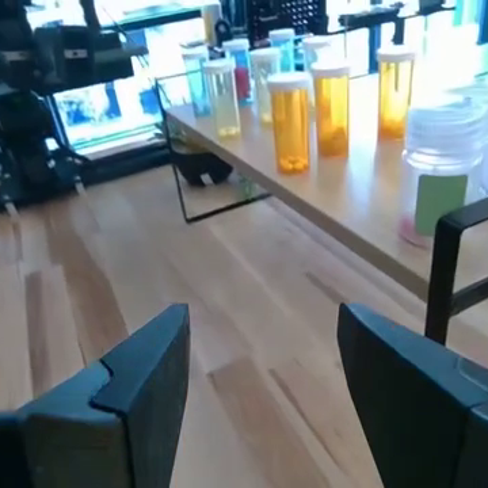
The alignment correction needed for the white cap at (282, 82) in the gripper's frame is twenty-one millimetres right and fifty-four millimetres up.
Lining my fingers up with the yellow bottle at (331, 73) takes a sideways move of fifty-four millimetres right.
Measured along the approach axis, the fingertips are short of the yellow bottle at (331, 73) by two hundred five millimetres.
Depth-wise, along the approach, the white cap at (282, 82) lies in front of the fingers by one hundred eighty-eight millimetres.
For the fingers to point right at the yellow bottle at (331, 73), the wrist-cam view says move up.
